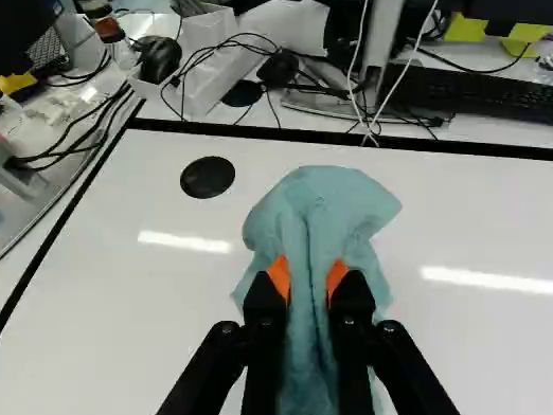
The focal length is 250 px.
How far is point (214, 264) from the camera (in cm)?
34.4
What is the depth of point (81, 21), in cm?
62.4
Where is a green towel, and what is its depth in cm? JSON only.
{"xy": [321, 216], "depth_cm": 14.2}
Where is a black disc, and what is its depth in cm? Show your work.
Location: (208, 176)
Edges: (180, 177), (234, 177)
Apparent size = 234 - 180 = 54 px
Real size ≈ 8.9 cm
Depth = focal length × real size / apparent size = 250 × 8.9 / 54 = 41.2 cm
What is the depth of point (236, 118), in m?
0.484
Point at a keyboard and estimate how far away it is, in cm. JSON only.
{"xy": [427, 88], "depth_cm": 49.5}
